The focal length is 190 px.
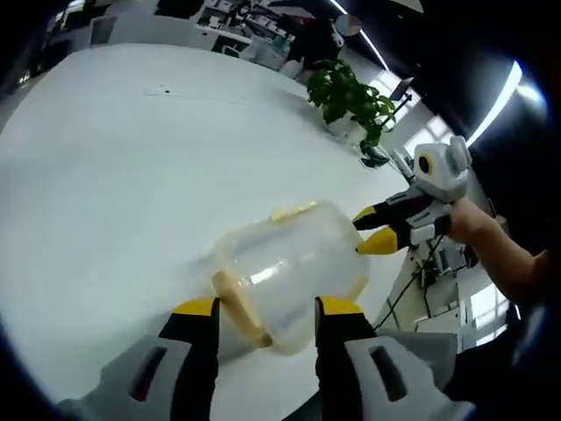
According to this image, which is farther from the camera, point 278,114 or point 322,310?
point 278,114

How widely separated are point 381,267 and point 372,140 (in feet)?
1.553

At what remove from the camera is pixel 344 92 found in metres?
0.488

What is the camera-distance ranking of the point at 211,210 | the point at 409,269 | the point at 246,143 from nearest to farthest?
1. the point at 211,210
2. the point at 246,143
3. the point at 409,269

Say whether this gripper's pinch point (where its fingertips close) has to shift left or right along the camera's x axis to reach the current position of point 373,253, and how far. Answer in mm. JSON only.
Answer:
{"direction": "right", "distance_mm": 114}

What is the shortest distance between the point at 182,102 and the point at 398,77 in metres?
6.343

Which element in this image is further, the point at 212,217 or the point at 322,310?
the point at 212,217

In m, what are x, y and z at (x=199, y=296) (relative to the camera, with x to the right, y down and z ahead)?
(-0.075, 0.082, 0.157)

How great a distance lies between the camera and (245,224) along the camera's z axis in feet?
0.764

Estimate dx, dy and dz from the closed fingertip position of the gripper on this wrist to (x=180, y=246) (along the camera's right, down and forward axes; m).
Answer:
(-0.098, -0.015, 0.049)

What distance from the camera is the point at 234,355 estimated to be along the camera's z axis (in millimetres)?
139

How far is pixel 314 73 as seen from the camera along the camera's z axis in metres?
0.522

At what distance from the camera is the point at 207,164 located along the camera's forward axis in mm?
250

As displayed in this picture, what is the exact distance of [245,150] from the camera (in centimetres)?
31.6

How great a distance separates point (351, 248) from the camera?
0.674 ft

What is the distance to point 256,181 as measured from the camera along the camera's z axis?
0.286 metres

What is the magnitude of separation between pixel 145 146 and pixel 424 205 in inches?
15.76

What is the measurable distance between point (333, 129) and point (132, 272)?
2.373ft

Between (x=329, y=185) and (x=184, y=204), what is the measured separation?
31.7 cm

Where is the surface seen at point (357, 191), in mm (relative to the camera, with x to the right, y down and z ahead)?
(230, -59, 493)

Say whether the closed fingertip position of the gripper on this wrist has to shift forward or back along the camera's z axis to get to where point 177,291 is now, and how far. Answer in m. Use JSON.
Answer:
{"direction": "forward", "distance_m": 0.023}

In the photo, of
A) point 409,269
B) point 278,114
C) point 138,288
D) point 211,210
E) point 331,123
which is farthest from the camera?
point 409,269

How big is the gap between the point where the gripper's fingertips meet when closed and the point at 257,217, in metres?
0.134

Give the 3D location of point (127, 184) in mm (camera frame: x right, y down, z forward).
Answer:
(-176, -33, 165)

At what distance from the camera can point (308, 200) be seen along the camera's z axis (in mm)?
337

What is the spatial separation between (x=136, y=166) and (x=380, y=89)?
6179 millimetres
